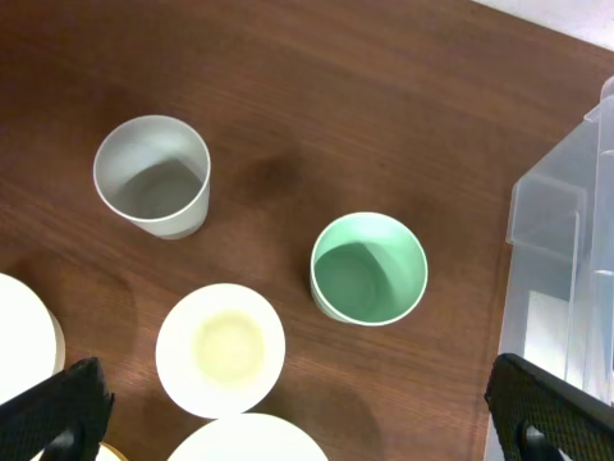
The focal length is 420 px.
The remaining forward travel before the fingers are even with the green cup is 0.23 m.
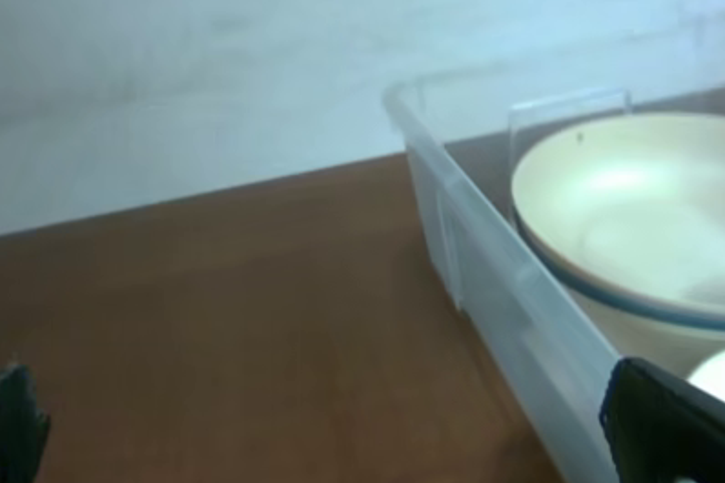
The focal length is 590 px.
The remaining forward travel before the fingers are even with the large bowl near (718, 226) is 0.26 m.
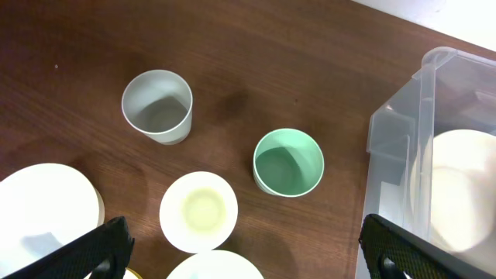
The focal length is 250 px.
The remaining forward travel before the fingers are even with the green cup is 0.23 m.
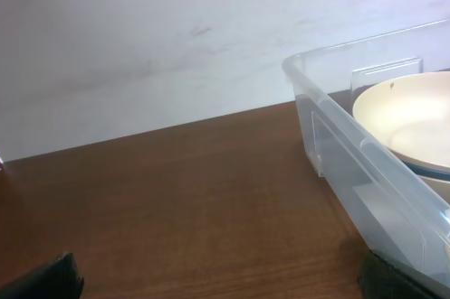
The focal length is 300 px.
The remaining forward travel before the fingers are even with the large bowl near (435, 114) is 0.29 m.
